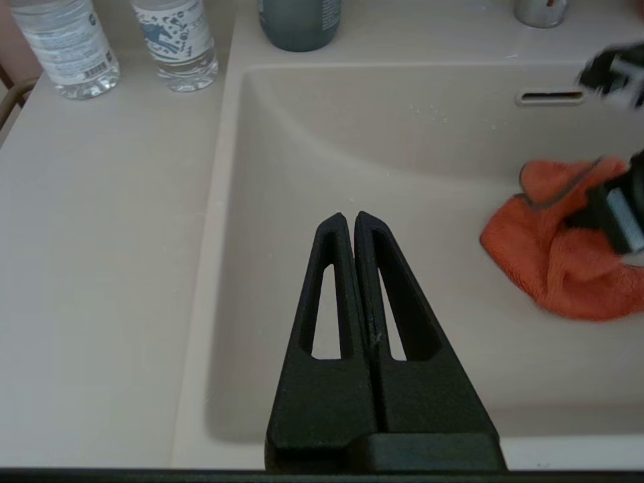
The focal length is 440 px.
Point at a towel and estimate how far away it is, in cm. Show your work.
Pixel: (557, 259)
Edges: (531, 162), (614, 318)
Apparent size = √((614 − 531)² + (318 − 162)²) = 177 px
Physical size ≈ 15.7 cm
Distance from the camera = focal length × physical size ÷ apparent size = 440 × 15.7 ÷ 177 = 39.0 cm
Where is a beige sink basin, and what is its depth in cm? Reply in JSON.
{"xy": [399, 141], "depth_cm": 44.2}
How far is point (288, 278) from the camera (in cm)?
36.0
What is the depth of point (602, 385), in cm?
35.5
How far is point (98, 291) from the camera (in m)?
0.33
